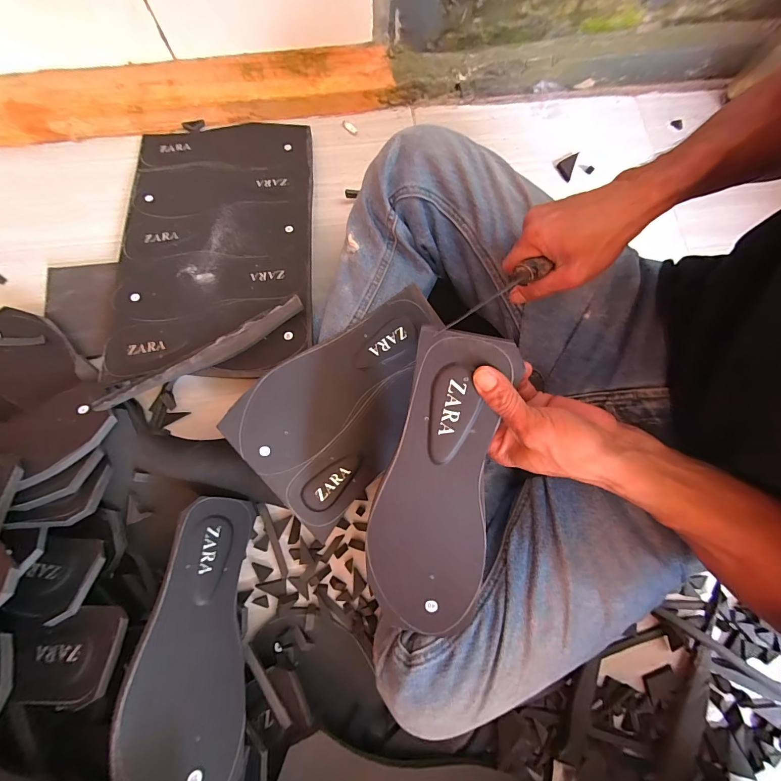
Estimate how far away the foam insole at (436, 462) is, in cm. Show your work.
Edge pixels: (471, 333), (410, 631)
True span ~ 24.9 cm
Span in the image = sqrt((471 - 410)**2 + (631 - 333)**2) = 304 px
Focal length ~ 360 px
Depth = focal length * true span / span in the image = 360 * 24.9 / 304 = 29.5 cm
